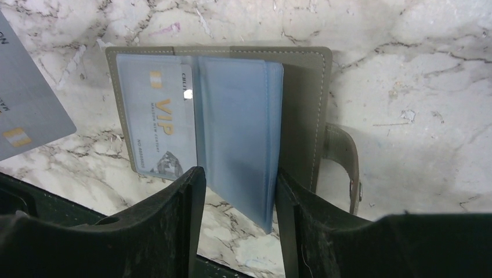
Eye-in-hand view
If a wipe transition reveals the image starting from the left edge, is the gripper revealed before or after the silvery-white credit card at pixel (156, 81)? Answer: after
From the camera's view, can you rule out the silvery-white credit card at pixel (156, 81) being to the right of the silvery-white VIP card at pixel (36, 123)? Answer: no
